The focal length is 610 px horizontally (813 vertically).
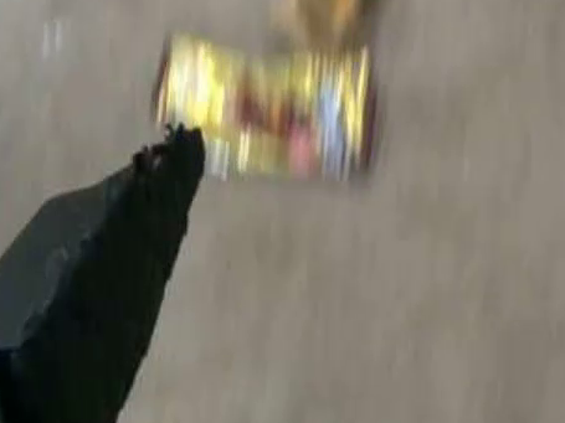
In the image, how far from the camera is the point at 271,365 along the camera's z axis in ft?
1.454

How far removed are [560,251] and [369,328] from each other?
0.145 metres

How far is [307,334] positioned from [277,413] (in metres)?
0.046

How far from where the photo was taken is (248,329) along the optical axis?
18.17 inches

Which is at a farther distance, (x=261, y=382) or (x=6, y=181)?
(x=6, y=181)

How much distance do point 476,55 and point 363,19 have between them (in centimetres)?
11.3

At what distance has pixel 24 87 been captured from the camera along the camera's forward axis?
652mm

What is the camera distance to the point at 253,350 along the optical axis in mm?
452

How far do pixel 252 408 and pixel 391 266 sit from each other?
4.83 inches

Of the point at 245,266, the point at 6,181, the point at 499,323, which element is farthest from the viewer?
the point at 6,181

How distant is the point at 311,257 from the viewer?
47.1 centimetres

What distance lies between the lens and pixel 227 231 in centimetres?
50.5

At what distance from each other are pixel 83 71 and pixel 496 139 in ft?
1.337

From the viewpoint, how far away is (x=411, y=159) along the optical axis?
1.587 feet

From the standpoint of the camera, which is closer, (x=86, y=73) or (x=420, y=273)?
(x=420, y=273)

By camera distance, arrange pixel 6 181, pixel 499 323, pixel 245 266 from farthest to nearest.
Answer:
pixel 6 181
pixel 245 266
pixel 499 323

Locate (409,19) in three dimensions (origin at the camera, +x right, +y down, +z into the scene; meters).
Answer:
(0.119, -0.136, 0.552)

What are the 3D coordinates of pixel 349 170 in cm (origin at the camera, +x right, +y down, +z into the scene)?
(5.6, -2.5, 49.6)

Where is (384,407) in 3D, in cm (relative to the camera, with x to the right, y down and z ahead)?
(6.9, 9.8, 40.5)

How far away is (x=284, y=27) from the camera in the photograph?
0.589 m

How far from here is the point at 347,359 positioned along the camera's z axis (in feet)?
1.405

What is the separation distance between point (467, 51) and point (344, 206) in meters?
0.158
